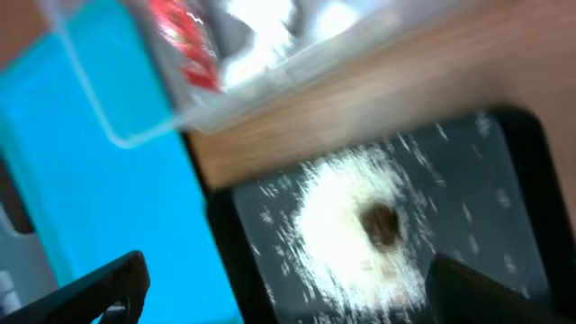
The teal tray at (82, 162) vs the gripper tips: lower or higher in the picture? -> higher
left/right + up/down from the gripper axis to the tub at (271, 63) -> left by 0.5 in, up by 1.7 in
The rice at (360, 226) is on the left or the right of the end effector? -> right
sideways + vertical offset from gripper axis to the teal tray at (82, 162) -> left by 10.8 in, down by 3.6 in
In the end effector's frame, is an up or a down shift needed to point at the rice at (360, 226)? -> down
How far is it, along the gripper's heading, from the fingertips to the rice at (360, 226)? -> 5.7 in
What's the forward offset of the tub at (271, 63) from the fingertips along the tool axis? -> 7.3 in
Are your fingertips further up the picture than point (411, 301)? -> yes
